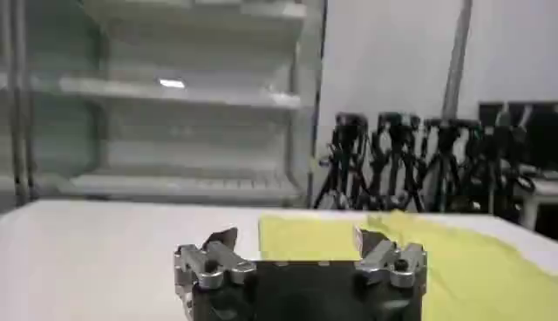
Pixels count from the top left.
foreground pick, pixel column 428, row 20 vs pixel column 545, row 150:
pixel column 545, row 150
sensor-to-pixel column 197, row 70 distance (meters):
1.10
pixel column 153, row 44 observed depth (meters):
1.07
